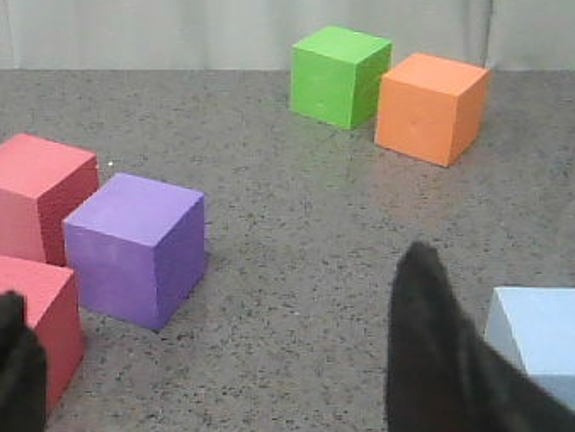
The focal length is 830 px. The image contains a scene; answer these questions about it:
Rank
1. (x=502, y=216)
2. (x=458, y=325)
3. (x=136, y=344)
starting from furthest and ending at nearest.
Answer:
(x=502, y=216) > (x=136, y=344) > (x=458, y=325)

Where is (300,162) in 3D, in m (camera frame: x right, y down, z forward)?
(0.010, -0.041, 0.639)

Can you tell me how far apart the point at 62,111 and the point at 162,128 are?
0.310ft

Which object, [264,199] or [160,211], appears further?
[264,199]

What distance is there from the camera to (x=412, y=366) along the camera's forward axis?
111mm

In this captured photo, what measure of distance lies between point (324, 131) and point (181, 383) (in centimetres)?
29.7

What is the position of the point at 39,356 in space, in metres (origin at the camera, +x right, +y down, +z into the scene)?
(-0.033, 0.018, 0.109)

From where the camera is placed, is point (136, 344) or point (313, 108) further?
point (313, 108)

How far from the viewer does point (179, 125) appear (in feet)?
2.25

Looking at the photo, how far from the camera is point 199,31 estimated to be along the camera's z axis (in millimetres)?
761

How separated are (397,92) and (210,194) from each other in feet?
0.53

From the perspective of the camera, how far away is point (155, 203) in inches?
18.74

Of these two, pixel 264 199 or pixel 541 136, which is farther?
pixel 541 136

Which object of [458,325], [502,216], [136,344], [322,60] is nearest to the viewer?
[458,325]

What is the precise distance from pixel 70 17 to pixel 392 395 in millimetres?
691

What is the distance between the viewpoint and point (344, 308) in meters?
0.50

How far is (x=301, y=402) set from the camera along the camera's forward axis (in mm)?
436

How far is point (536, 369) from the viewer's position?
381 mm

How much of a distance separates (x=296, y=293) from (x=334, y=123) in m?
0.22

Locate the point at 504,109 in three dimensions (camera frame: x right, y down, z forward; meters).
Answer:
(0.184, -0.091, 0.723)

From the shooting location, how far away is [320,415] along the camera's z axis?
429mm

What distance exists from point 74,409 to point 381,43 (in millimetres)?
399

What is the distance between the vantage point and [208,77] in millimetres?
767
